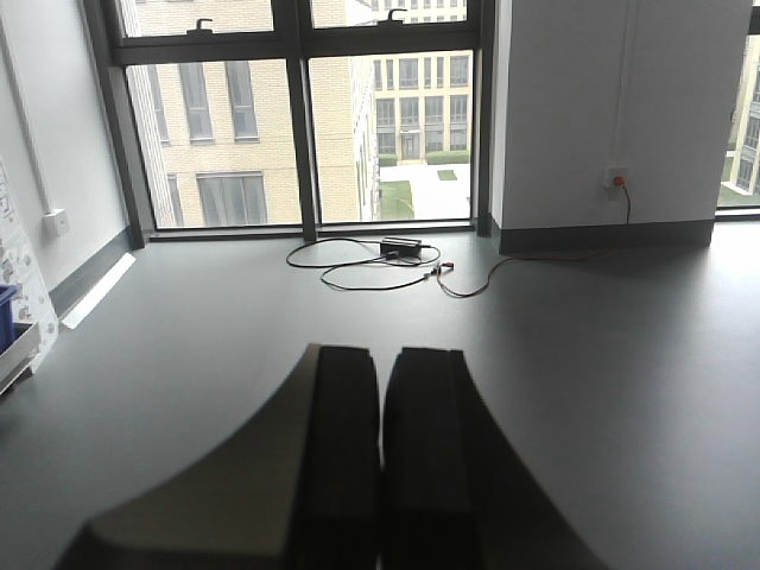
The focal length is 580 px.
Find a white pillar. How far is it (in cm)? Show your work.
Position in the image: (570, 107)
Edges: (495, 127), (729, 127)
Size in the image = 729 - 495 = 234 px
Real size ≈ 96.0 cm
Depth = focal length × real size / size in the image = 580 × 96.0 / 234 = 237.9 cm
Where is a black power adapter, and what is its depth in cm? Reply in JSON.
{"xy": [400, 248], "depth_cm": 265.5}
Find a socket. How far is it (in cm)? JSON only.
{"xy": [616, 178], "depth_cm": 247.0}
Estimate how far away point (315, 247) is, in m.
2.759
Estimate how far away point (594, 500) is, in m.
1.282
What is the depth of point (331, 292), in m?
2.292
